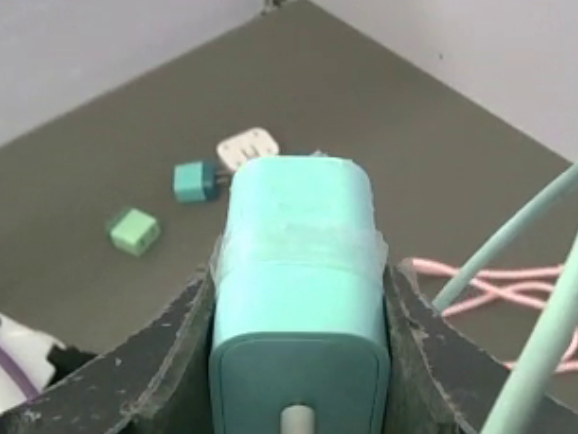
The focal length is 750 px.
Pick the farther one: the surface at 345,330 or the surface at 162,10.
The surface at 162,10.
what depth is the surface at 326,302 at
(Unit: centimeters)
11.4 cm.
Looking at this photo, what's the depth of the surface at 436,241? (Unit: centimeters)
77.5 cm.
